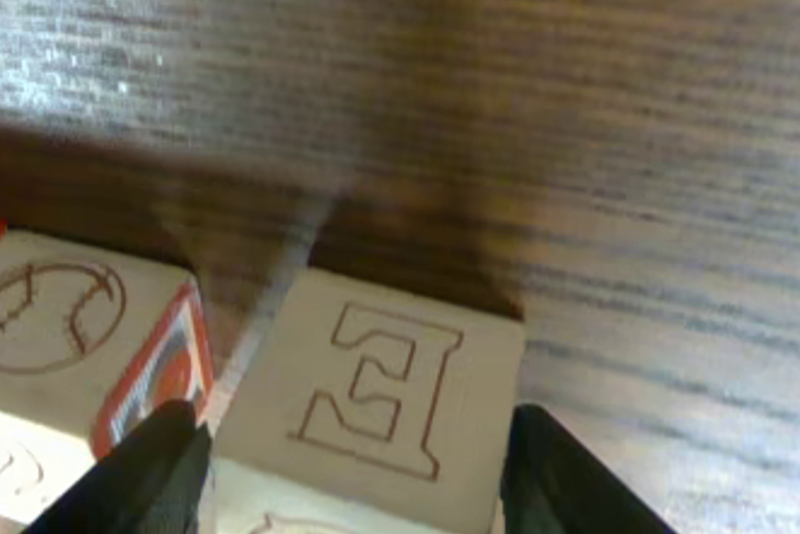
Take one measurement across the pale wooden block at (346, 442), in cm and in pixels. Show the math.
Physical size ≈ 2.9 cm
Edge pixels: (228, 413), (498, 481)
Apparent size = √((498 - 228)² + (481 - 413)²) = 278 px
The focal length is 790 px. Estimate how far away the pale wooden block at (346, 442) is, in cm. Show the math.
Distance from the camera = focal length × physical size / apparent size = 790 × 2.9 / 278 = 8.2 cm
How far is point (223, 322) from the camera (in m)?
0.120
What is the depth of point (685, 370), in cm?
9.8
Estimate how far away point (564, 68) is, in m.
0.079
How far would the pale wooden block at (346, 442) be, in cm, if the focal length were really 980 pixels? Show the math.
Distance from the camera = focal length × physical size / apparent size = 980 × 2.9 / 278 = 10.2 cm
